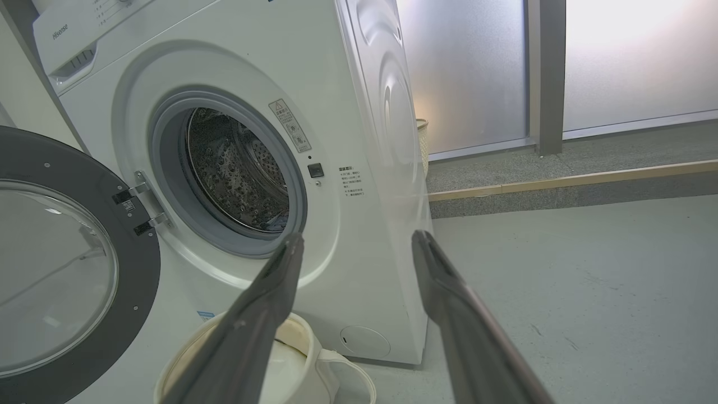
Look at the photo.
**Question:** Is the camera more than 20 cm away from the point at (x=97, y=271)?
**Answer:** Yes

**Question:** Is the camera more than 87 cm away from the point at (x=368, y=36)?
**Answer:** No

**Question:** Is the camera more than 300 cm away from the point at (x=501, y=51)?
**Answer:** No

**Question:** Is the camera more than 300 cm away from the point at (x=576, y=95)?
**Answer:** No

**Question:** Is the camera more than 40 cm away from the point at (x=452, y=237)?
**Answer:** Yes

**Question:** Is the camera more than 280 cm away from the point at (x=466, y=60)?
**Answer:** No

